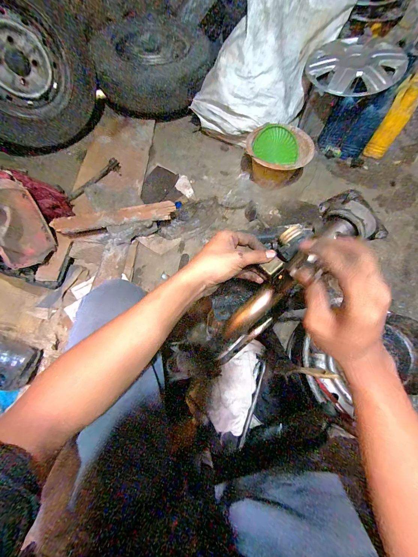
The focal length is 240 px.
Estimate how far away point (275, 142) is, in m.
0.940
